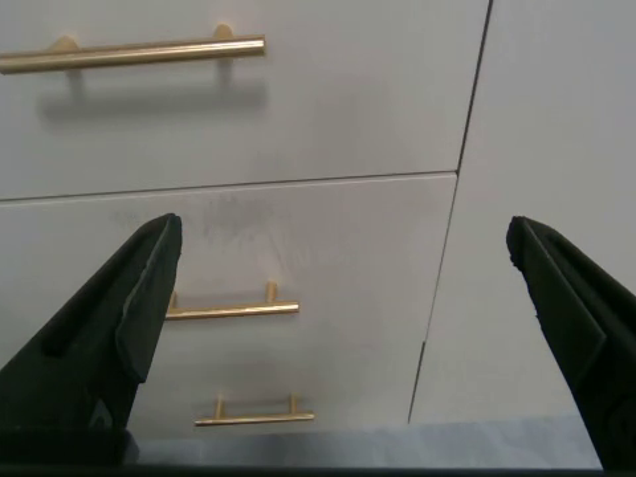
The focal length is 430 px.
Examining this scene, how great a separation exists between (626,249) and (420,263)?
20.8cm

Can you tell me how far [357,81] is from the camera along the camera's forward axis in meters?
0.301

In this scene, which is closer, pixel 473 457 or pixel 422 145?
pixel 422 145

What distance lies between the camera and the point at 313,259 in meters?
0.418

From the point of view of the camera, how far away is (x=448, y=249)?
0.418 m

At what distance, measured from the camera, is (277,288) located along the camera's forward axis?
1.453 ft

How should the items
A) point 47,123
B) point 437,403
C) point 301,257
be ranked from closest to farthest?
1. point 47,123
2. point 301,257
3. point 437,403

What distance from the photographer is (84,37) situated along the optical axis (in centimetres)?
26.7

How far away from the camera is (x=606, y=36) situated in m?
0.290

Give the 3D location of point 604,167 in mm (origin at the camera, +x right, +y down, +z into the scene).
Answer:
(242, -60, 363)

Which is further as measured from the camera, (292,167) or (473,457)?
(473,457)

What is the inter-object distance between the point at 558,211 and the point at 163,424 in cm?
61.6

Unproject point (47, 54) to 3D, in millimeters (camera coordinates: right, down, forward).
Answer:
(-153, -104, 242)

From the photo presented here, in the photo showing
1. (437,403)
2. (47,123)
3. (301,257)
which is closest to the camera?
(47,123)

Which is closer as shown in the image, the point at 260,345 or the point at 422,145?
the point at 422,145

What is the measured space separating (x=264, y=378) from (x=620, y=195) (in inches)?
17.37

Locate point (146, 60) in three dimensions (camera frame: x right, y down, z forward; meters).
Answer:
(-0.099, -0.103, 0.247)

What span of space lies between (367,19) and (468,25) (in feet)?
0.219

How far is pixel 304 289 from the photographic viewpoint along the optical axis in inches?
17.55

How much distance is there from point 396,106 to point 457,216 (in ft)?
0.416

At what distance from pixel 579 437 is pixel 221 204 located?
70.7cm

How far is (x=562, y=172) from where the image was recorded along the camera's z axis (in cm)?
36.6

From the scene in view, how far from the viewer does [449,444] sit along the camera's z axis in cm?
71.4
